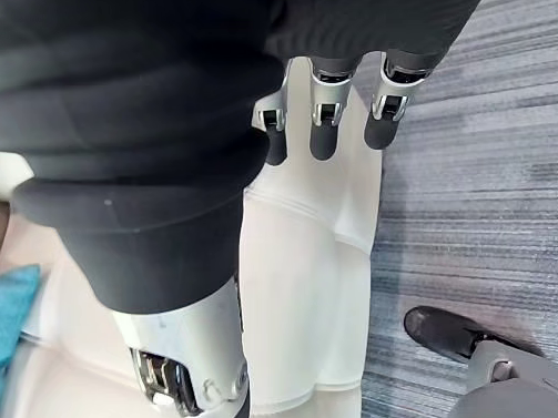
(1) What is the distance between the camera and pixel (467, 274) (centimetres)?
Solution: 55.5
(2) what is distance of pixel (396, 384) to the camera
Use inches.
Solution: 22.1
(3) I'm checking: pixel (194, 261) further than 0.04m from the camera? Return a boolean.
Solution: True
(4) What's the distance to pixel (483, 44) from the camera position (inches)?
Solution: 25.7
